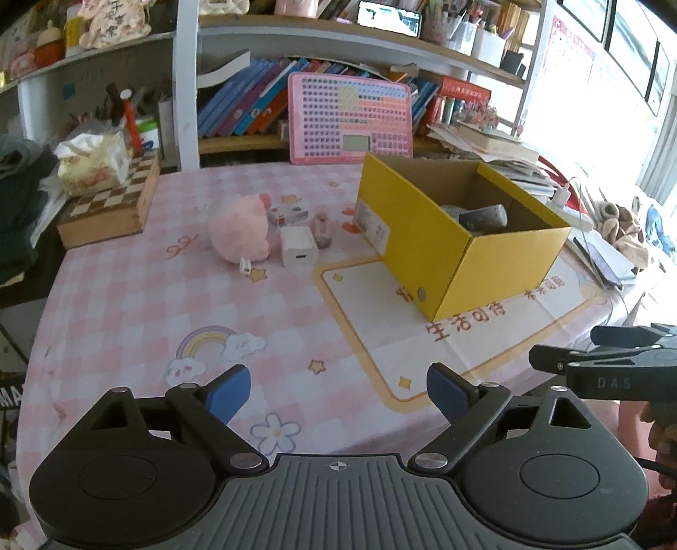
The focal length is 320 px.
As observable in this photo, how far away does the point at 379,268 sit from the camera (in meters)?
0.41

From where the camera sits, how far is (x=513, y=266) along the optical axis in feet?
1.12

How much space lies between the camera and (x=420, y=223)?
13.07 inches

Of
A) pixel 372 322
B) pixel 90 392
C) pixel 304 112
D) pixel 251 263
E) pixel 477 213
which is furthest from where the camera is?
pixel 304 112

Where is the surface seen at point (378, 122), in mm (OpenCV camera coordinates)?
(92, -404, 673)

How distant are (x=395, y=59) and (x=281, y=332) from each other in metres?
0.88

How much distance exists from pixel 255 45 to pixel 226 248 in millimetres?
665

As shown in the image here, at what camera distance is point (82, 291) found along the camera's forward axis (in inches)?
11.89

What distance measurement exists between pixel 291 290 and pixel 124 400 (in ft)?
0.93

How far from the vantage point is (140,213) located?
1.278 ft

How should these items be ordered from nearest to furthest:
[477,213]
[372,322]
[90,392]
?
[90,392] < [372,322] < [477,213]

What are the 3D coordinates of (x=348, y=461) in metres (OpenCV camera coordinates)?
(0.002, 0.036, 0.061)

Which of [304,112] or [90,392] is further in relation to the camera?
[304,112]

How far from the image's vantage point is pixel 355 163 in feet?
2.25

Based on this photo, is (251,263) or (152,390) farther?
(251,263)

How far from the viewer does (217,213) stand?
0.34 metres

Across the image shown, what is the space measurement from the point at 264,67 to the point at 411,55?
1.608 feet

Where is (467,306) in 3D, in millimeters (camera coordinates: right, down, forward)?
(154, 18, 360)

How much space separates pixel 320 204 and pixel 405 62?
0.65m

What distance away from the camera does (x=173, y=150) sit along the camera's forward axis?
1.927ft

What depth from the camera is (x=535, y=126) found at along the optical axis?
3.836ft

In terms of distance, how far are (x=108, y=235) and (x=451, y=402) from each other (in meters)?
0.49

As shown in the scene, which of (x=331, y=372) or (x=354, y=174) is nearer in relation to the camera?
(x=331, y=372)
